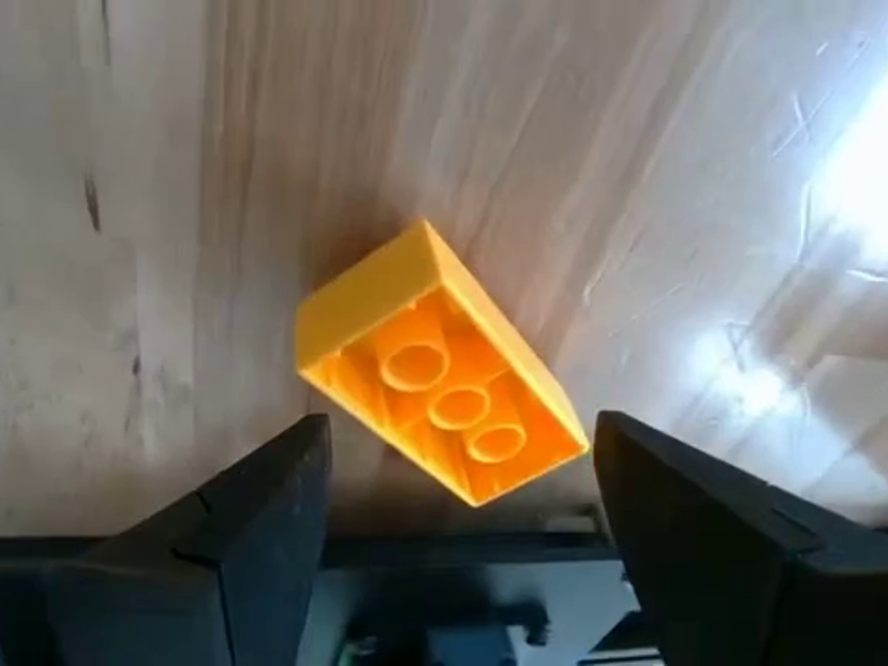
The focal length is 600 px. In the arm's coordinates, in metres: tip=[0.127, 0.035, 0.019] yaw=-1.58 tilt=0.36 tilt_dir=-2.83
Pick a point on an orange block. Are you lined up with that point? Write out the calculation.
Orange block: at (411, 350)
Going straight down, the gripper lands at: (457, 386)
Gap right in the picture ~ -0.008 m
Gap up in the picture ~ 0.009 m
Picture right, in the arm's axes = (cos(yaw), sin(yaw)) = (cos(-1.58), sin(-1.58)) = (-0.009, -1.000)
Picture up, in the arm's axes = (-sin(yaw), cos(yaw)) = (1.000, -0.009)
Move = gap right * picture right + gap up * picture up = -0.008 * (-0.009, -1.000) + 0.009 * (1.000, -0.009) = (0.009, 0.008) m
Target = tip + move = (0.127, 0.035) + (0.009, 0.008) = (0.136, 0.043) m
Distance to move = sqrt(0.009**2 + 0.008**2) = 0.012 m
Lined up (within 0.02 m)? 0.012 < 0.02, so yes
